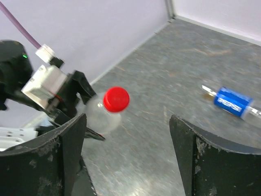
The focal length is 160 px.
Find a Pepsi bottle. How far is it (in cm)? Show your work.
Pixel: (230, 102)
Edge pixels: (228, 111), (236, 92)
Size in the image = √((236 − 228)² + (111 − 92)²) = 21 px
True size ≈ 5.5 cm
Depth = focal length × true size ÷ size in the image = 160 × 5.5 ÷ 21 = 41.9 cm
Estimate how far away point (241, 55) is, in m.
0.529
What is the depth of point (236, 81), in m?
0.489
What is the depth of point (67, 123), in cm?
12.0
